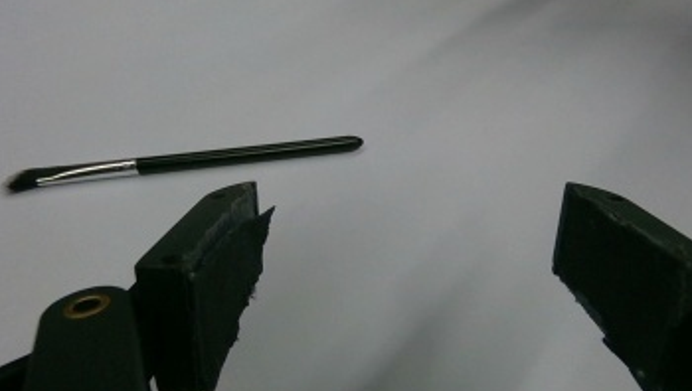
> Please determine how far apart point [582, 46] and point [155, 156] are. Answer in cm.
27.0
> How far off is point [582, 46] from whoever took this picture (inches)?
10.8
